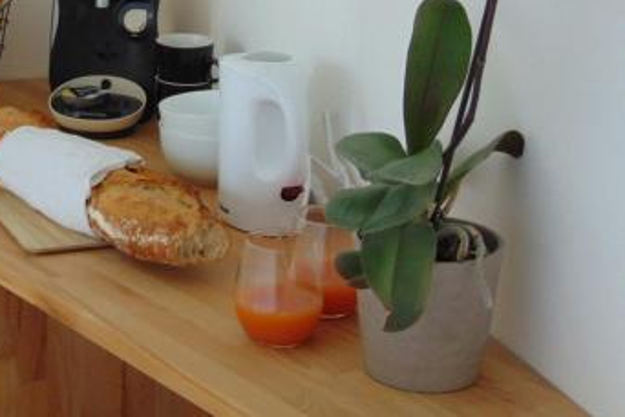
[request] What distance separates the baguette from the camera? Tell me briefly.
[reply] The baguette sits about 2.35 m away.
[request] Report the point-to-point distance between the baguette seen at (130, 203) and the gray plant pot seen at (435, 330). Tell me briefly.
[reply] Straight line: 0.42 m.
[request] Planning a pinch grasp: is the gray plant pot narrower than the 0.06 m finger gap? Answer yes or no.
[reply] no
